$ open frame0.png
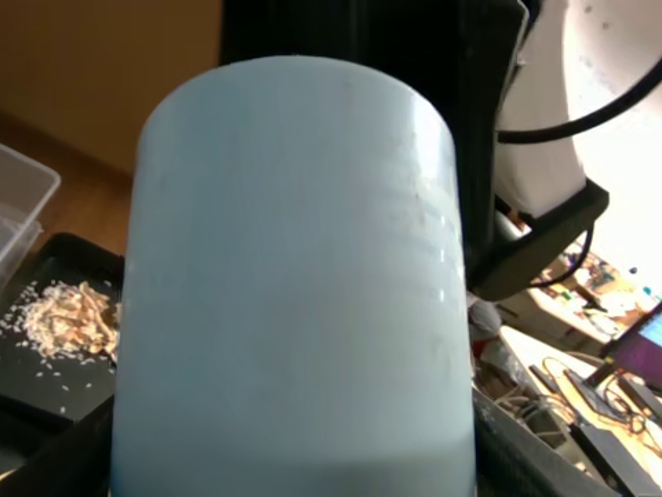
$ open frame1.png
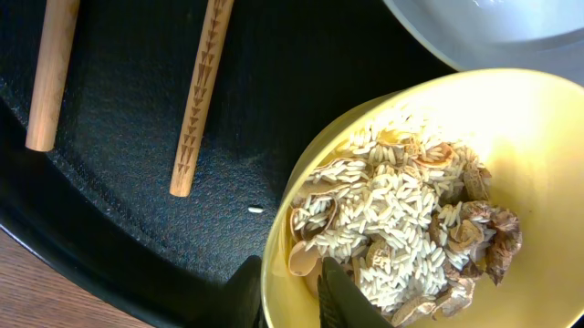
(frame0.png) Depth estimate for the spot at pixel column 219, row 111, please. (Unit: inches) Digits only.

2.7

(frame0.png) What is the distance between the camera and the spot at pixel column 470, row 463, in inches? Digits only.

2.9

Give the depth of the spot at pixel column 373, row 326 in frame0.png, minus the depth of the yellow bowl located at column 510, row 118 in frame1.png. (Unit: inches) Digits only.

-1.5

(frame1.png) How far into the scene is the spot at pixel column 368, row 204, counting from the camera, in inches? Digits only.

4.2

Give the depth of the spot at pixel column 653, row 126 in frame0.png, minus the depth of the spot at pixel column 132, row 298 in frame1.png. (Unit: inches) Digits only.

101.6

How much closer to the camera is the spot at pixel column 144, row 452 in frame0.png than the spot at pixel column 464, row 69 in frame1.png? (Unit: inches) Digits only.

1.7

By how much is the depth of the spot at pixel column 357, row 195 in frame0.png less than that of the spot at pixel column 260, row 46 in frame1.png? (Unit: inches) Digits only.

1.6

